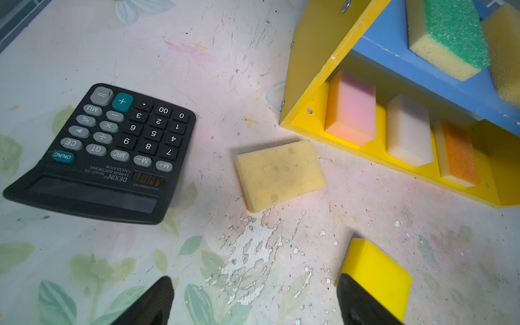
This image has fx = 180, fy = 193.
Suppose something hits the whitish sponge at (408, 129) on the side next to the calculator. Does the whitish sponge at (408, 129) move right or left in the image? Answer: Right
Scanning the photo from its right edge to its left, does the centre come before or after the calculator? Answer: Before
If the gripper slid straight sideways into the pink sponge at (351, 110), which side of the pink sponge at (351, 110), as the camera sees it, would take the hit, right or left? Answer: Left
